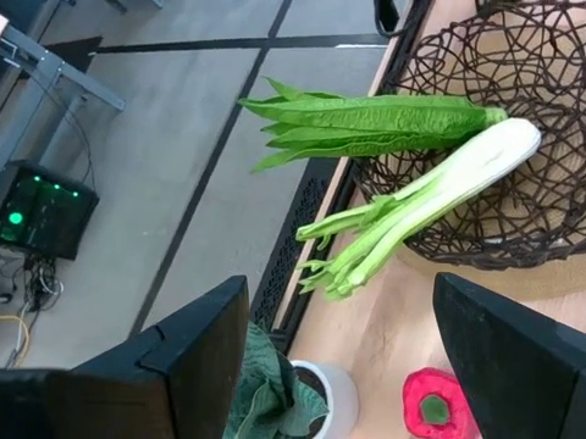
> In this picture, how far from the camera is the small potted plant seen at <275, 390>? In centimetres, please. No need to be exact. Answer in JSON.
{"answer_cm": 39}
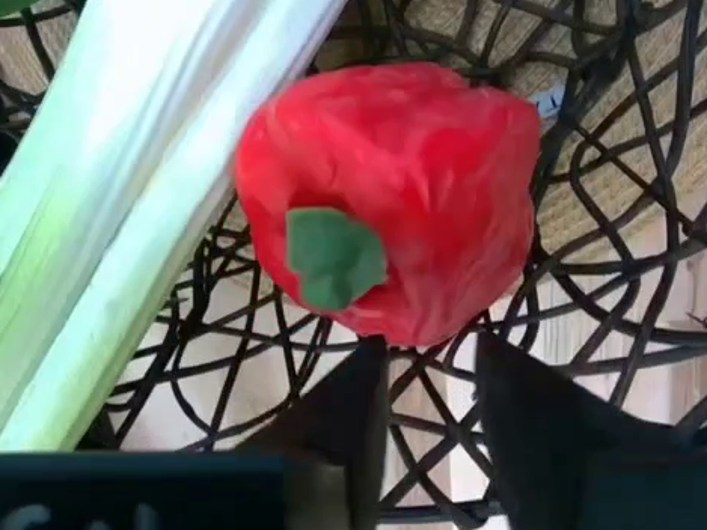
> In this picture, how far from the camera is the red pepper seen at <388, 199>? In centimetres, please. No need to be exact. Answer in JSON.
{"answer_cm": 11}
